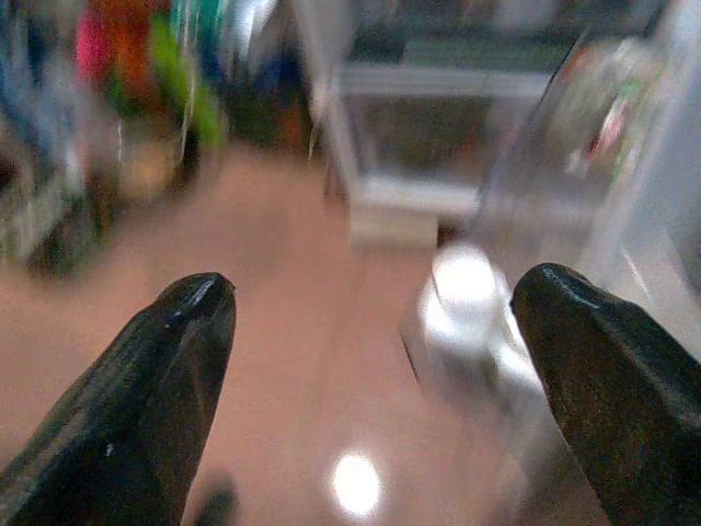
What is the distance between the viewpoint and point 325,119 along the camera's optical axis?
0.826 m

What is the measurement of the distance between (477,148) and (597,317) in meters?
0.805

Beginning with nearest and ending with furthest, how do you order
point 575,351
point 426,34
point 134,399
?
point 134,399 < point 575,351 < point 426,34

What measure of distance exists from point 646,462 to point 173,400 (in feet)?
0.230

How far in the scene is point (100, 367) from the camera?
6.5 centimetres

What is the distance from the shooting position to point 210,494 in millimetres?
784

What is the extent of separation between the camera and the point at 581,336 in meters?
0.079

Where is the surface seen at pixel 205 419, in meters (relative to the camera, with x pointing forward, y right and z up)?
(0.084, -0.028, -0.031)

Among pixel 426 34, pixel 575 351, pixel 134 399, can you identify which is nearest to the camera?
pixel 134 399

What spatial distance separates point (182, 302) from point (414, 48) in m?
0.842

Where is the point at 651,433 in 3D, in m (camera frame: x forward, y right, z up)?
(0.062, 0.042, -0.025)

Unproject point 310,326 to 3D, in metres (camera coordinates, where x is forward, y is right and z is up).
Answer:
(0.916, -0.082, -0.140)

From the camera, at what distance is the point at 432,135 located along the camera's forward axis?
2.756 feet

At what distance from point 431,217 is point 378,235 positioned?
0.120m

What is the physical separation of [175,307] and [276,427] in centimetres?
81.6

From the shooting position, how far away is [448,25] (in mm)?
804

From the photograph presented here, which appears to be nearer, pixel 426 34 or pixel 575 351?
pixel 575 351

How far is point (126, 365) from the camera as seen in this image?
6.5 cm

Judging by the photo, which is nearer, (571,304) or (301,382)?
(571,304)

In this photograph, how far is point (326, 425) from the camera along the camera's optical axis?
0.819 metres

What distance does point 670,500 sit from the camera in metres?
0.061

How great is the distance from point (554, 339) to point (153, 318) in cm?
7.5

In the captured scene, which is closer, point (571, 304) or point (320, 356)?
point (571, 304)
